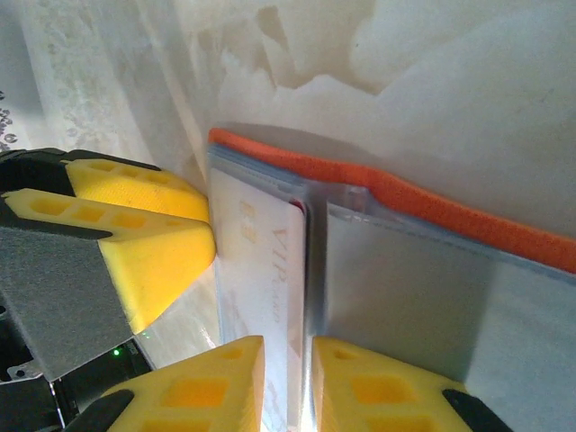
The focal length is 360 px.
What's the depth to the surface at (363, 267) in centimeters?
7.4 centimetres
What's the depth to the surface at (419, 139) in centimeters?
7.0 centimetres
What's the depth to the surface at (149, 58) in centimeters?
16.1 centimetres
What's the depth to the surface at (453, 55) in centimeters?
6.1 centimetres
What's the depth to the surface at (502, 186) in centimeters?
6.1 centimetres
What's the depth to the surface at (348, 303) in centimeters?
8.0 centimetres
